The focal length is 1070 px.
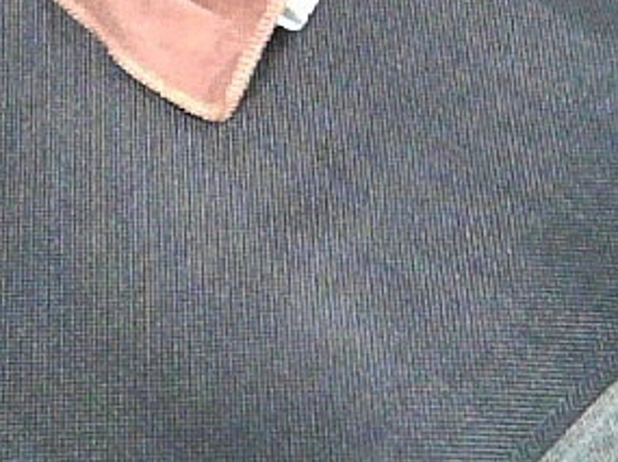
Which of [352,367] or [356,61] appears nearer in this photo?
[352,367]

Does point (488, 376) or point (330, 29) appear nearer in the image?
point (488, 376)

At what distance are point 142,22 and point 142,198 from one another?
71 millimetres

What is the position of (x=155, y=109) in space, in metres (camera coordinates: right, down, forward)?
(-0.057, -0.045, 0.391)

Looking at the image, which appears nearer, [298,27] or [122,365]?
[122,365]

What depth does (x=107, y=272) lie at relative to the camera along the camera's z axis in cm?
36.5

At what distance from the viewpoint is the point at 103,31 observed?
40.2 cm

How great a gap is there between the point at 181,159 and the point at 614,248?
151 millimetres

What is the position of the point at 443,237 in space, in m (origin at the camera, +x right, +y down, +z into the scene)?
(0.045, 0.002, 0.367)

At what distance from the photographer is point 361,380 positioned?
1.138ft

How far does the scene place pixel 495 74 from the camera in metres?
0.39

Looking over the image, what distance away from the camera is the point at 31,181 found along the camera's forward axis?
1.247ft

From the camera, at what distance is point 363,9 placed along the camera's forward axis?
40.6 cm

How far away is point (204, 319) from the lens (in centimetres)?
35.6

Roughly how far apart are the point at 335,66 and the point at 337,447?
5.57 inches

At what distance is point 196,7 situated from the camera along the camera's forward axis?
0.40m

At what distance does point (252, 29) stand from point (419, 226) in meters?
0.09

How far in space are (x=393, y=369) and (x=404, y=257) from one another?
0.04 m

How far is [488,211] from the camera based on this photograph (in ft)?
1.22

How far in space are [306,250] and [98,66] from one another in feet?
0.36

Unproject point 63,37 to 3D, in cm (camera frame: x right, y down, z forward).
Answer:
(-9.4, -7.4, 40.5)
